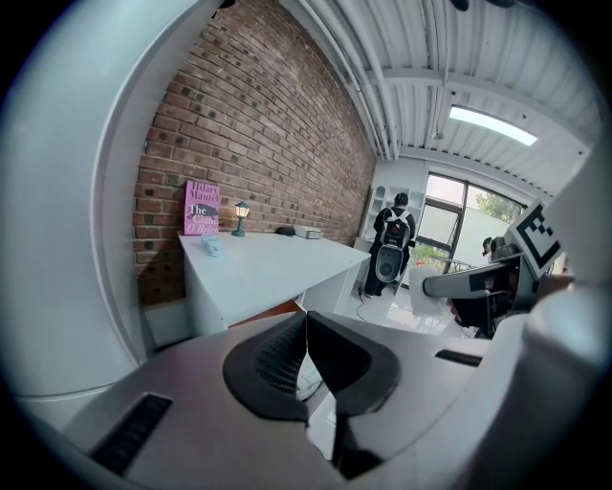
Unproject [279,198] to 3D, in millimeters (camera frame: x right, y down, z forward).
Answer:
(-184, -326, 1014)

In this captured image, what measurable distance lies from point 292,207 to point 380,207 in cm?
234.7

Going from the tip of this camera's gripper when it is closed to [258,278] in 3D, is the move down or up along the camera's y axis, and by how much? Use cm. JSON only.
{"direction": "down", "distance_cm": 4.2}

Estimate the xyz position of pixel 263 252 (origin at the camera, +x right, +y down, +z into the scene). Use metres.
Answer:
(-0.176, 0.037, 0.597)

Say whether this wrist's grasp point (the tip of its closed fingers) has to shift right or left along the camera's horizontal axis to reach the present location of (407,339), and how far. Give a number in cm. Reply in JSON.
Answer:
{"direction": "right", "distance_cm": 4.0}

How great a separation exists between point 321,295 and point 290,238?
497mm

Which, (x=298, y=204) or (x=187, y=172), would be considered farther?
(x=298, y=204)

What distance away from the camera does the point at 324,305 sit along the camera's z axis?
1065 millimetres

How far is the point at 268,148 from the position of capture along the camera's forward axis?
0.798 metres

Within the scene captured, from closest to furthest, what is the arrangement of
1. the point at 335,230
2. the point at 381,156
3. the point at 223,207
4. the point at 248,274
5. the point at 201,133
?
the point at 248,274
the point at 201,133
the point at 223,207
the point at 335,230
the point at 381,156

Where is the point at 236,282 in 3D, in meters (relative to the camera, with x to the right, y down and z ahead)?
(-0.165, 0.095, 0.323)

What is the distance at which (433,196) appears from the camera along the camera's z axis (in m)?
2.435

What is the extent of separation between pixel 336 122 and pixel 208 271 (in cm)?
174.1

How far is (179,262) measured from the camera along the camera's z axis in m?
0.582

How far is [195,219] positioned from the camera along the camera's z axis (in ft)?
1.763

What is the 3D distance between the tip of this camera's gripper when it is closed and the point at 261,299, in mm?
218

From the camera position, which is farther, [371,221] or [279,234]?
[371,221]

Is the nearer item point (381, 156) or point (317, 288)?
point (317, 288)

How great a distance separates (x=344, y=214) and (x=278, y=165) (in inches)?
57.16

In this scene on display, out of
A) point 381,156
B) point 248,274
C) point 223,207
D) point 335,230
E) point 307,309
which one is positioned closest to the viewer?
point 248,274

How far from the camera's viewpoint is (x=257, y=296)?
11.71 inches

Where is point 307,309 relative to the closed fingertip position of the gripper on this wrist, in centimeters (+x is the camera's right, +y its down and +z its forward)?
(1.2, 50.8, 105.0)

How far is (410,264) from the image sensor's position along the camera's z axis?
278.6 cm

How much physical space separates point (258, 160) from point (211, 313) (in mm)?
821

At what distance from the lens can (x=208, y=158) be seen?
1.825 ft

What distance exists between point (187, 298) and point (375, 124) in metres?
2.945

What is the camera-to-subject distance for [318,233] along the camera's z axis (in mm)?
1266
